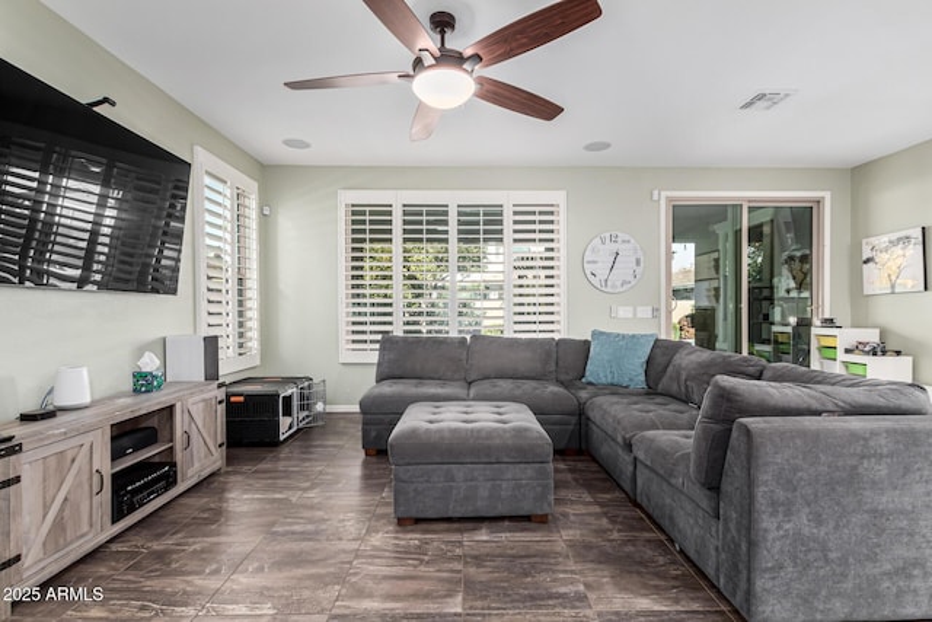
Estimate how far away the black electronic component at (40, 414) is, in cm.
206.4
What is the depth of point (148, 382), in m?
2.813
